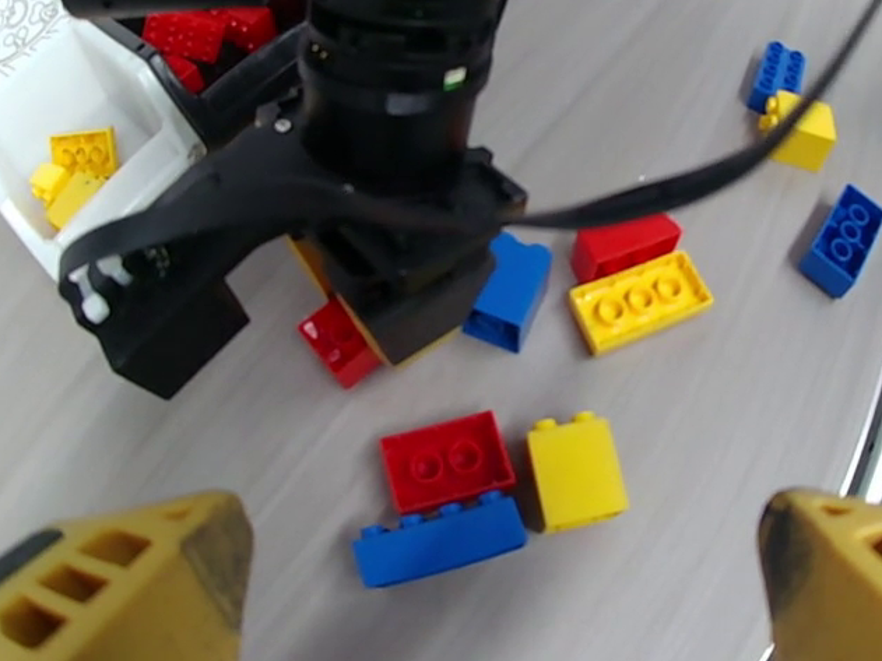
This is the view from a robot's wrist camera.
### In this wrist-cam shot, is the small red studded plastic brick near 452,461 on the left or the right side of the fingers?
left

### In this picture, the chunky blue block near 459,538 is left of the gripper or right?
left

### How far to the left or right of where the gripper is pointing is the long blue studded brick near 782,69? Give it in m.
right: 0.197 meters

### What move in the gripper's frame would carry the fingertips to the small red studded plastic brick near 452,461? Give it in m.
left: 0.019 meters; down: 0.090 meters; forward: 0.099 meters

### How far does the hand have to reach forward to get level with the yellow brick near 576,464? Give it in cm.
9.1 centimeters

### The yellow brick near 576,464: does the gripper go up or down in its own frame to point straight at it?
down

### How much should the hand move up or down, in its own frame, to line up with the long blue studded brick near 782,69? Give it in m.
up: 0.035 meters

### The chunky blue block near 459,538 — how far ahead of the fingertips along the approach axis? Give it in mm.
67 millimeters

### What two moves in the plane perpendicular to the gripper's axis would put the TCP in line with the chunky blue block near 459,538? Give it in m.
left: 0.015 meters; down: 0.098 meters

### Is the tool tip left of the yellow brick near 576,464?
yes

